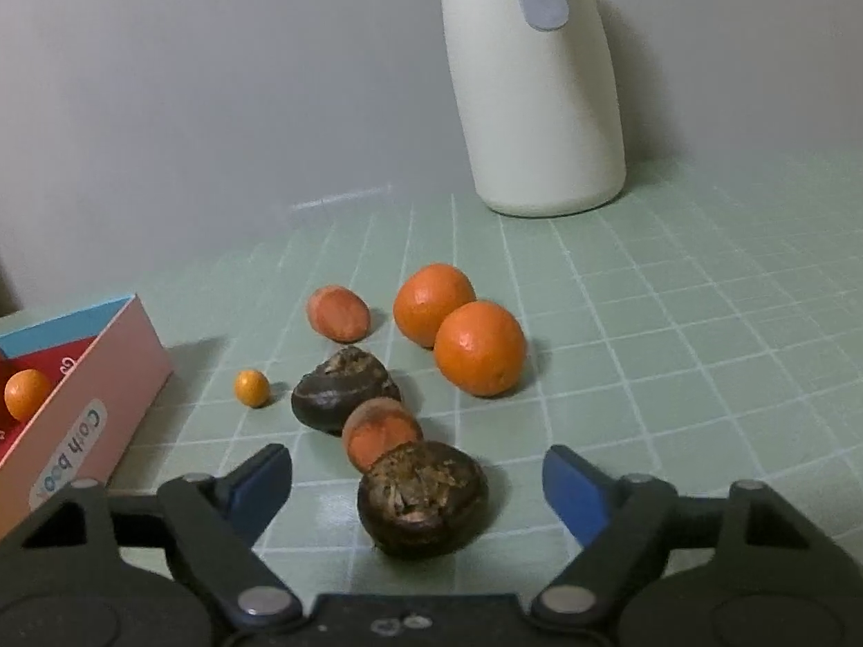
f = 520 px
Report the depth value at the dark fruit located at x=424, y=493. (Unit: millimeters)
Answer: 154
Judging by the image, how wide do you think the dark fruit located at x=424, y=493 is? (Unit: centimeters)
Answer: 4.3
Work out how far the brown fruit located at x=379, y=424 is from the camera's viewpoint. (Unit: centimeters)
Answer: 18.2
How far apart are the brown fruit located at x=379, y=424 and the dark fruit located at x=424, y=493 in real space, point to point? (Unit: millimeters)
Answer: 36
